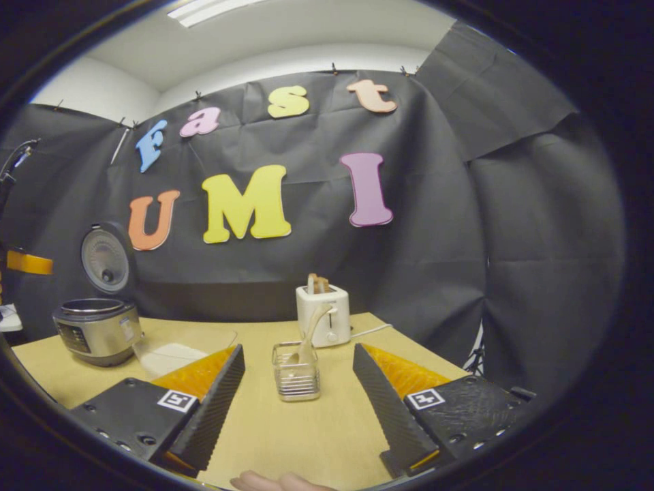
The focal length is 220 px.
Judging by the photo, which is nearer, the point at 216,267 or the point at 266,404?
the point at 266,404

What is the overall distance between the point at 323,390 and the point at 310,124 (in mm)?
1020

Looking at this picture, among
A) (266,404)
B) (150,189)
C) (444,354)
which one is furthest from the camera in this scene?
(150,189)

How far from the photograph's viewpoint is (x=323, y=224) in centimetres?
76.3

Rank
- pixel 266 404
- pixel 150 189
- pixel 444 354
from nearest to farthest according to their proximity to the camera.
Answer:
pixel 266 404 < pixel 444 354 < pixel 150 189

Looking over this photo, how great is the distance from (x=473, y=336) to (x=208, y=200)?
119.2 cm

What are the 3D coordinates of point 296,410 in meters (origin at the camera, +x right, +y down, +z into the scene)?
(-0.035, 0.282, 0.248)

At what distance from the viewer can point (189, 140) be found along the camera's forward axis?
0.846 meters

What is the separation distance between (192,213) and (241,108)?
653 millimetres

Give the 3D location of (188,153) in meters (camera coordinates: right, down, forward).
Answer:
(-0.628, -0.521, 0.834)

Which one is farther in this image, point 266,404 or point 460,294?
point 460,294

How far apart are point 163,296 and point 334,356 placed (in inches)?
29.91

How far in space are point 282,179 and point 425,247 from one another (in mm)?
586

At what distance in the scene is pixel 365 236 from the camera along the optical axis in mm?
770

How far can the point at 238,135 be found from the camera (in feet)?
2.768

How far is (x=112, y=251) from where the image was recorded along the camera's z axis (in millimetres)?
400

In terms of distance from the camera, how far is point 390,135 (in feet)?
2.495

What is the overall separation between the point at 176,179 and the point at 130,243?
1.791 feet

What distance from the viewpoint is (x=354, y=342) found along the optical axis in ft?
1.788

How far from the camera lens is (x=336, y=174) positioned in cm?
78.0

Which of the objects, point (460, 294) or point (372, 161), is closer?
point (460, 294)

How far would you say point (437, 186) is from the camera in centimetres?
74.3

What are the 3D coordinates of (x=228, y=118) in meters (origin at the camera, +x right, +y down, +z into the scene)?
(-0.443, -0.726, 0.860)
